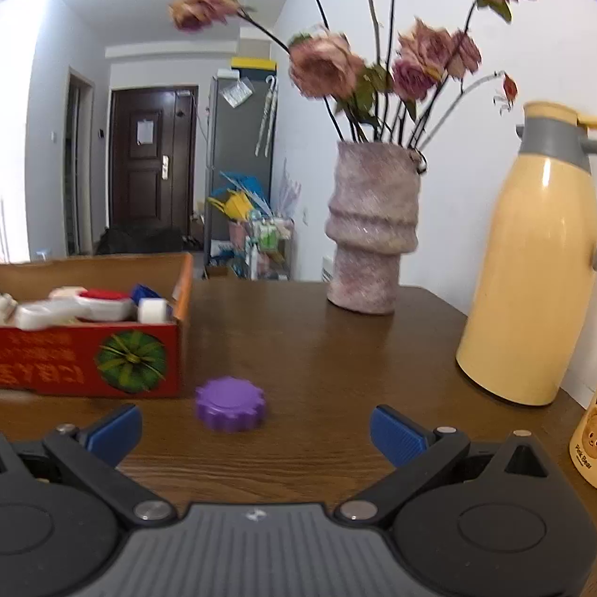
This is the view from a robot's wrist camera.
Query: Thinking about their actual sizes, which is smaller, the purple lid seen at 228,404 or the pink vase seen at 373,221?
Result: purple lid
Query: Would getting the pink vase seen at 373,221 to the red-and-orange cardboard box seen at 81,359 involve moving it closer to the camera or farther from the camera?
Result: closer
Query: Is the purple lid seen at 228,404 at a smaller or larger distance from the camera than the pink vase seen at 373,221? Say closer or farther.
Result: closer
